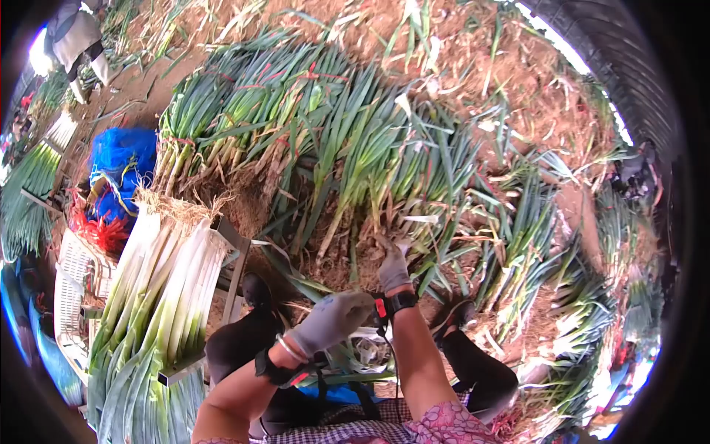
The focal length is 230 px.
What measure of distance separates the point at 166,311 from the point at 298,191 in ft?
1.90

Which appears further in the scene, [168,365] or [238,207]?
[238,207]

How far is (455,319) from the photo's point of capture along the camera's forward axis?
0.65 meters

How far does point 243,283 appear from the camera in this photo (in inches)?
25.91

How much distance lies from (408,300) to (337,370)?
1.376 ft

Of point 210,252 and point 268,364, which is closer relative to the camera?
point 268,364

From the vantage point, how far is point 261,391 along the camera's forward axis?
227 millimetres

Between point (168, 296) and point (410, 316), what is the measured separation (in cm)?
47.1

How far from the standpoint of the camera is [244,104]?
753 mm

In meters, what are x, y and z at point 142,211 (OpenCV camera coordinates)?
(-0.492, -0.004, 0.403)

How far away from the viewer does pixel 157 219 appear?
41.0cm

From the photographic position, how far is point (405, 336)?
0.35 metres

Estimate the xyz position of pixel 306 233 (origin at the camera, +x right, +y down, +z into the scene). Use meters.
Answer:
(-0.110, 0.065, 0.739)

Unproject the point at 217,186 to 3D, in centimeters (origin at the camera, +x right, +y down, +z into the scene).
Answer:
(-42.0, -9.0, 69.2)

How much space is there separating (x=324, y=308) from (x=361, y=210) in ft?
1.64

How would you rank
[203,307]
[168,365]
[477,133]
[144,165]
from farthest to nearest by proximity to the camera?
1. [477,133]
2. [144,165]
3. [203,307]
4. [168,365]

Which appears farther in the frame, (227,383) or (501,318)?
(501,318)

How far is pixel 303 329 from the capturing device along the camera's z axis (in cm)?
27.4

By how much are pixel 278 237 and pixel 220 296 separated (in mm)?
304

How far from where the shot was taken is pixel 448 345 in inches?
21.44

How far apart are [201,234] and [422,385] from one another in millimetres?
471

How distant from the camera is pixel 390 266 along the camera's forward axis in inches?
17.76

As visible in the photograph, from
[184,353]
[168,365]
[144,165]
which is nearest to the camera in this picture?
[168,365]
